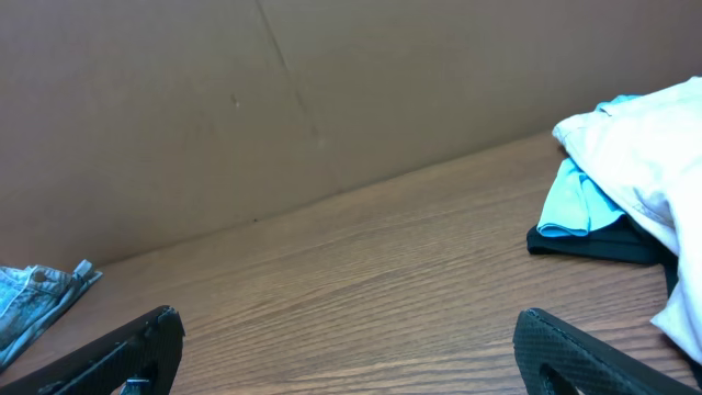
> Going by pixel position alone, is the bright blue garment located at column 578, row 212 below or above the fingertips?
above
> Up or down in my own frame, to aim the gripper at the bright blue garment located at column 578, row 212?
down
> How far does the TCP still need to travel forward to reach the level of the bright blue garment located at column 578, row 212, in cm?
around 22.7 cm
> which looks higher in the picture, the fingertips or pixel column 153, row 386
the fingertips
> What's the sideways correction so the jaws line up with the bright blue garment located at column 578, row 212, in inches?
right: 8.5 in
